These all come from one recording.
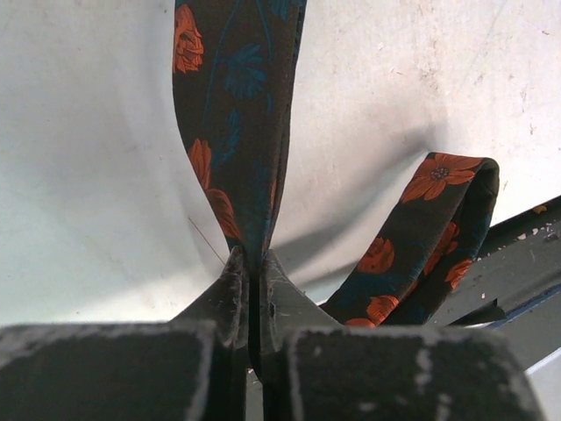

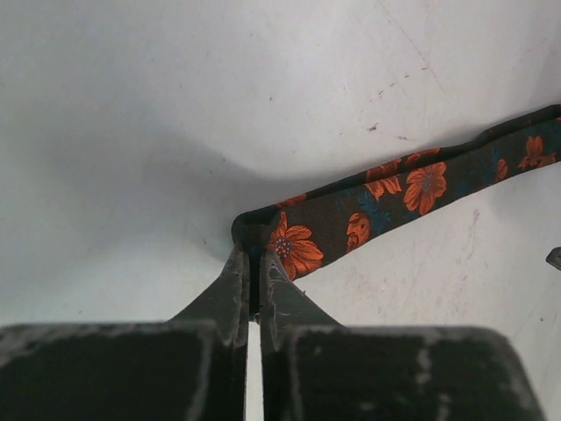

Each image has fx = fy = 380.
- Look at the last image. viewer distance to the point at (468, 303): 33.6 cm
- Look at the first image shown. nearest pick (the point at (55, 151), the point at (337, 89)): the point at (55, 151)
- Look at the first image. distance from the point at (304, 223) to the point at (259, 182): 7.8 cm
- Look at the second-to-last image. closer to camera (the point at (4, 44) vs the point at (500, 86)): the point at (4, 44)
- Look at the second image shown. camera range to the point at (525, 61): 33.9 cm
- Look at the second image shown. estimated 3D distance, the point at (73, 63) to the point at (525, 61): 36.7 cm
